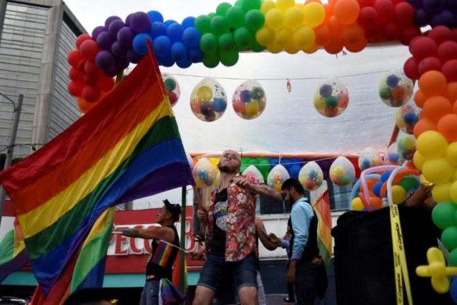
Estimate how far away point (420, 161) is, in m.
4.002
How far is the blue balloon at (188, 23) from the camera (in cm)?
518.6
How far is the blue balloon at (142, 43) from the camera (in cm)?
495.3
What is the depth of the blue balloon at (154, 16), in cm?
525.0
